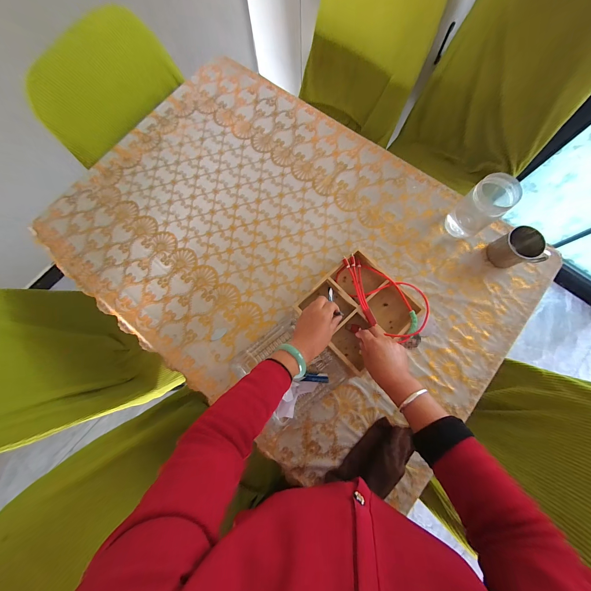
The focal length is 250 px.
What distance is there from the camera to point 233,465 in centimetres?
29.6

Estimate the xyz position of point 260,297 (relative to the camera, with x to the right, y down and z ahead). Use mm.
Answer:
(-83, 5, 591)

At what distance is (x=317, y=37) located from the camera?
2.974 ft

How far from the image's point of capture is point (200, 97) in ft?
2.455

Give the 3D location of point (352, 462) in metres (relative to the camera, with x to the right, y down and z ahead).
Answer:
(0.110, 0.325, 0.492)

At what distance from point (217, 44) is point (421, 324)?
1702mm

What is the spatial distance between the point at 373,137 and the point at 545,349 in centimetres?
136.5

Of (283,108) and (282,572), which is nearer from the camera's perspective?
(282,572)

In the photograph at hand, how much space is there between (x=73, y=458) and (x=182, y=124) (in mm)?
857

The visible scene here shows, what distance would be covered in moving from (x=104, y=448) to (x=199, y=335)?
321mm

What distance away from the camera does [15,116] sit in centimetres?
115.4

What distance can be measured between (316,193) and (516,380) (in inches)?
26.48

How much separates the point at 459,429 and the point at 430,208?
1.657 ft

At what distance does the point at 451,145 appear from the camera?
0.968 metres

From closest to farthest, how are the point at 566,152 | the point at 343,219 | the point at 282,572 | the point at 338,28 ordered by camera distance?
the point at 282,572 → the point at 343,219 → the point at 338,28 → the point at 566,152

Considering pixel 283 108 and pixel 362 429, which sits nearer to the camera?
pixel 362 429

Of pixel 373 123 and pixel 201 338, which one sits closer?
pixel 201 338

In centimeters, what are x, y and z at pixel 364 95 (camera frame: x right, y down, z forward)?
(25.4, -73.6, 93.0)

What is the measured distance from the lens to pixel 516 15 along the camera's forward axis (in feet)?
2.132

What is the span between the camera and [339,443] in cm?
52.1

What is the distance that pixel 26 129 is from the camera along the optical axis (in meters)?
1.225

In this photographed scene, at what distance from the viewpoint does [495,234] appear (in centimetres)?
60.3

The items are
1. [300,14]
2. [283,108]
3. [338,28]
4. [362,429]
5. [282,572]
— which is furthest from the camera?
[300,14]
